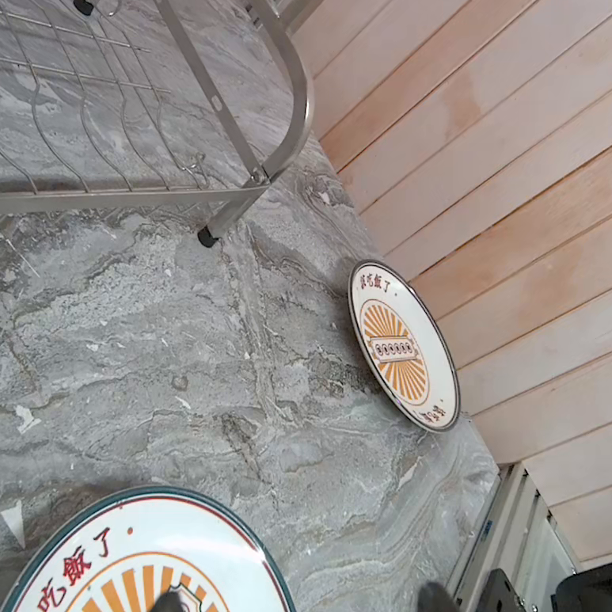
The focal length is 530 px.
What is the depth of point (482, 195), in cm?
69.0
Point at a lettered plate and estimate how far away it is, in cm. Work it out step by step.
Location: (398, 334)
Opposite edges: (358, 265), (448, 427)
Apparent span = sqrt((448 - 358)**2 + (427 - 265)**2) = 185 px
Physical span ~ 19.2 cm
Distance from the camera = focal length * physical span / apparent span = 530 * 19.2 / 185 = 55.0 cm
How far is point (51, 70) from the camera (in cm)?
39.9
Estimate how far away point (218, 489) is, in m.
0.34
